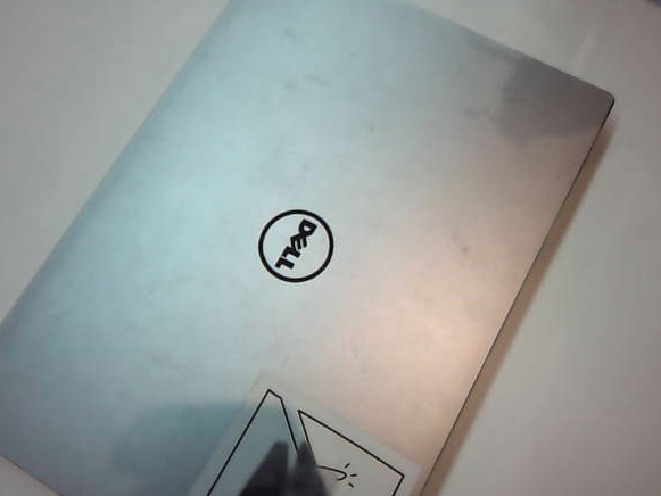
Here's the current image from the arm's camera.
**Question:** What is the distance between the surface at [585, 175] and the surface at [451, 241], measured point to point in m? A rough figure will do. Digits only.
**Answer:** 0.10

**Question:** Find the distance between the surface at [411, 146] and the camera. Give it in m. A rough figure will do. Digits only.
**Answer:** 0.29

**Question:** Report the depth value at the surface at [585, 175]. Give it in m. A rough figure will do. Digits only.
**Answer:** 0.30

